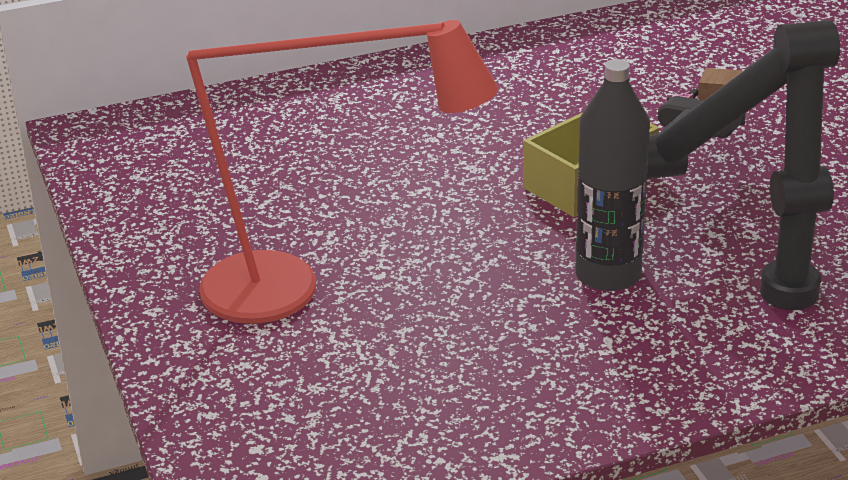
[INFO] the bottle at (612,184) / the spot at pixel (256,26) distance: 80 cm
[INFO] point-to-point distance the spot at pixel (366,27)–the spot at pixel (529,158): 50 cm
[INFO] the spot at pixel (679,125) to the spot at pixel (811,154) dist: 18 cm
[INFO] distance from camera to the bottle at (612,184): 211 cm
